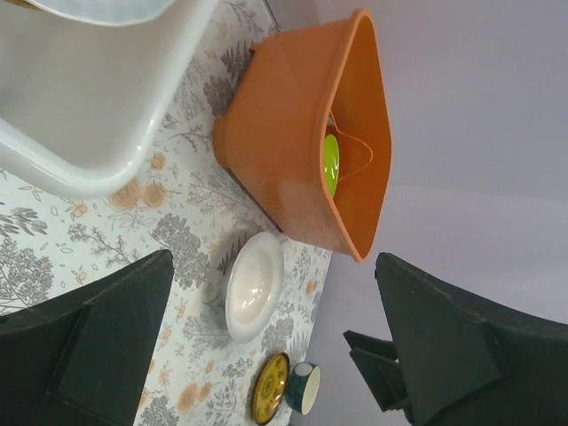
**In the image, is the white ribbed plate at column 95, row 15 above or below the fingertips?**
above

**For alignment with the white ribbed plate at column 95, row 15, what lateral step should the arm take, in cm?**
9.4 centimeters left

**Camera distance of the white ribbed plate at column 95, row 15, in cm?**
17.9 centimeters

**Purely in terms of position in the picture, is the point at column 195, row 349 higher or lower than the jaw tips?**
lower

